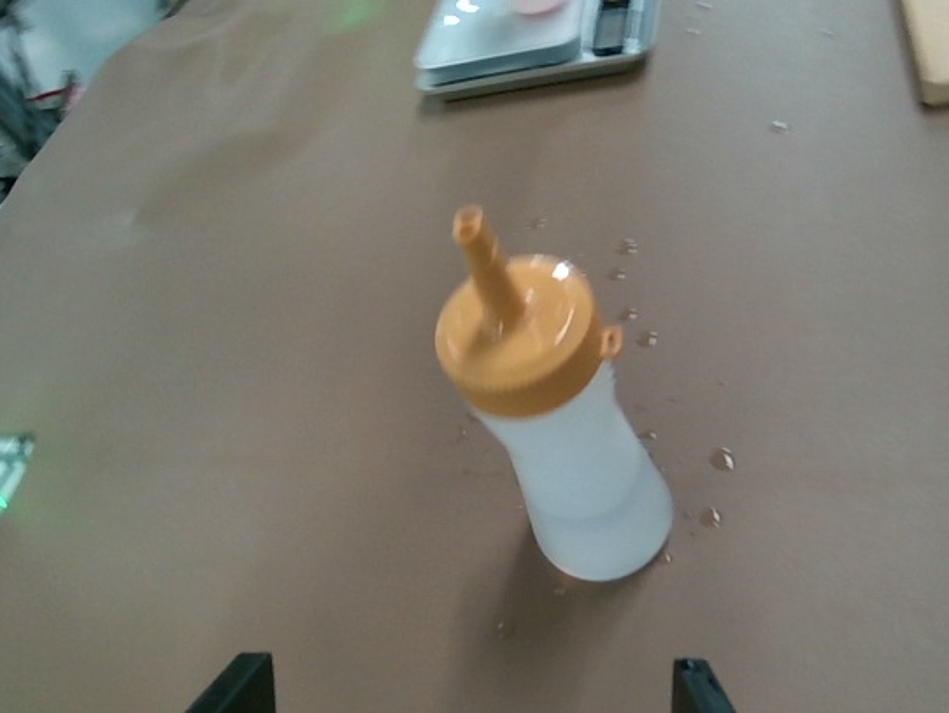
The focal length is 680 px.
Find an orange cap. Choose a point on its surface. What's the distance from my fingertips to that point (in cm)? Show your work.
Where the fingertips would meet: pixel (478, 671), depth ~ 16.4 cm
Orange cap: pixel (521, 341), depth ~ 21.1 cm
Ahead = object depth - fingertip depth = 21.1 - 16.4 = 4.7 cm
Right of the fingertips ~ 1.0 cm
Down from the fingertips ~ -8.5 cm
Distance = sqrt(ahead**2 + right**2 + down**2) = sqrt(4.7**2 + 1.0**2 + (-8.5)**2) = 9.8 cm
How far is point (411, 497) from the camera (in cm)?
38.3
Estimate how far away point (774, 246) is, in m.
0.409
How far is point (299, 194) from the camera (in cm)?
58.2
